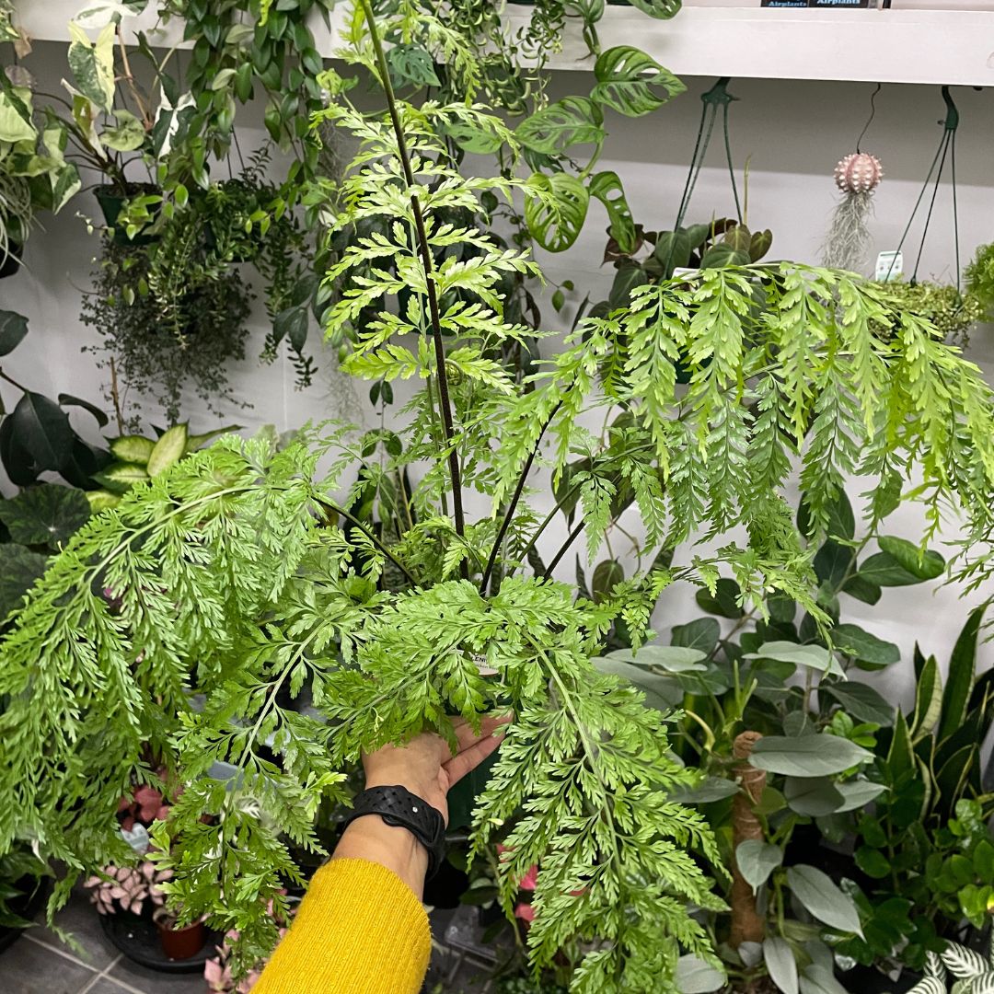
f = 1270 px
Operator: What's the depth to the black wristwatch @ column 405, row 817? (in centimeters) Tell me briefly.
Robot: Its depth is about 84.6 cm.
